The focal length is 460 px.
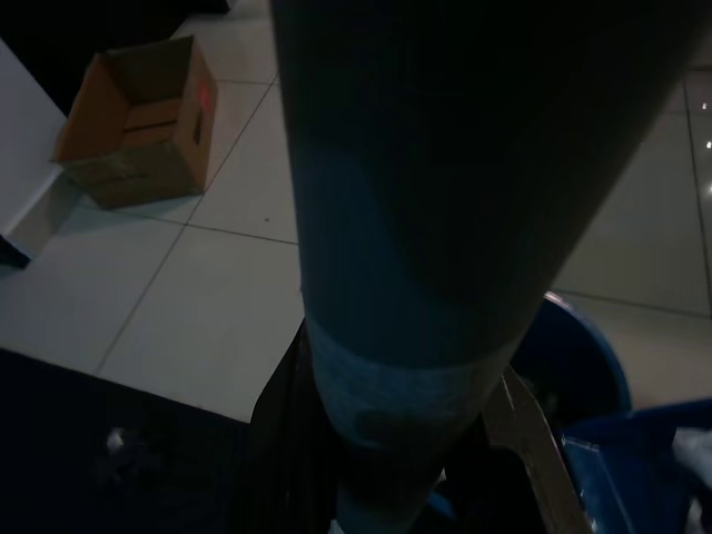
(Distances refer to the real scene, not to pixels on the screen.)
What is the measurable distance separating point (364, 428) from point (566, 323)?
0.565m

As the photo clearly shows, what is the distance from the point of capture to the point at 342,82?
0.041 m

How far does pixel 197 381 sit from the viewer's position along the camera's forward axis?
0.852 metres

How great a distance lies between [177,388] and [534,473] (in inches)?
35.05

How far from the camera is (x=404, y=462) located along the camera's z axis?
0.067m

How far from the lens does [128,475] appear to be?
29.96 inches

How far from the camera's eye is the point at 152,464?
0.767 m

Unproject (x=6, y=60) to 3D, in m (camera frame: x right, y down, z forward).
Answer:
(-0.740, -0.441, 0.929)

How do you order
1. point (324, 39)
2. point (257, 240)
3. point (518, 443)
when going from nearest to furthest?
point (324, 39)
point (518, 443)
point (257, 240)

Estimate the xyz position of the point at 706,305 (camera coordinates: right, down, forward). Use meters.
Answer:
(0.633, 0.064, 0.798)

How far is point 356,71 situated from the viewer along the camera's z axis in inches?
1.60

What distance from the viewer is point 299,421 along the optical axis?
0.214 ft

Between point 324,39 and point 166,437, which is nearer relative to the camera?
point 324,39

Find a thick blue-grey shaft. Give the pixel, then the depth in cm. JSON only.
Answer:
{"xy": [445, 244], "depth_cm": 4.6}

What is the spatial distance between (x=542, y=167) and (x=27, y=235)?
4.233 feet

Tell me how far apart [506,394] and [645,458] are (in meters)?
0.505

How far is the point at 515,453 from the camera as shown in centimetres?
6.4

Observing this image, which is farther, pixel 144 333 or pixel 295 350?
pixel 144 333
